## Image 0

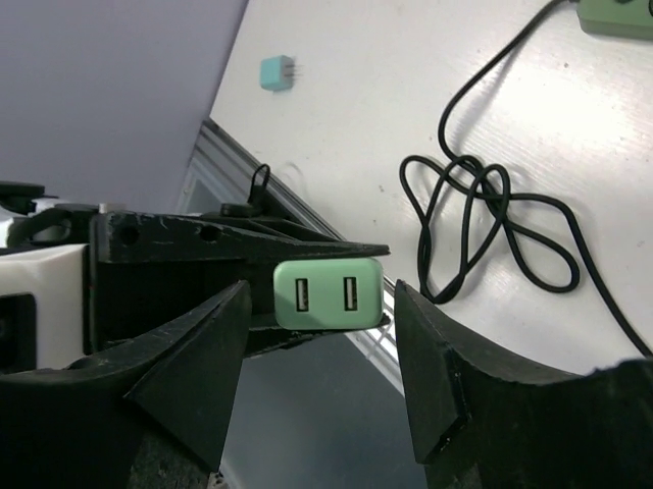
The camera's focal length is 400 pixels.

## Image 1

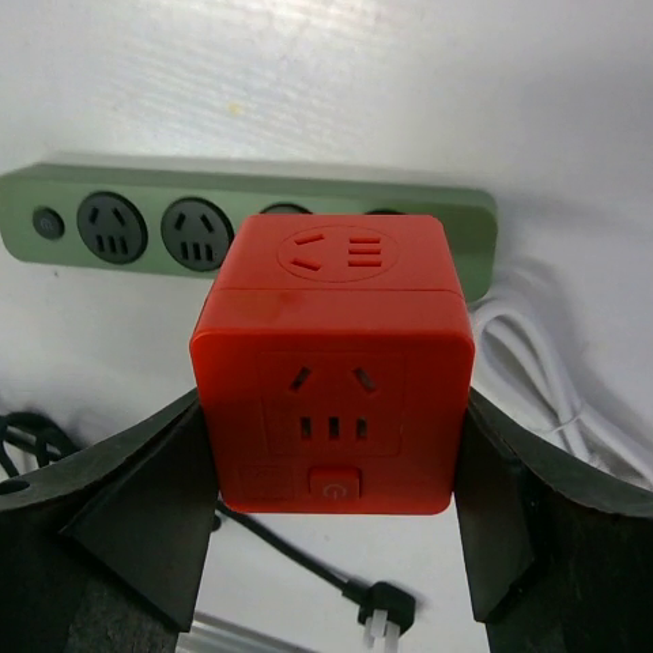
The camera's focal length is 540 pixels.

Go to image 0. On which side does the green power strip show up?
right

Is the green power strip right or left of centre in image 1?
left

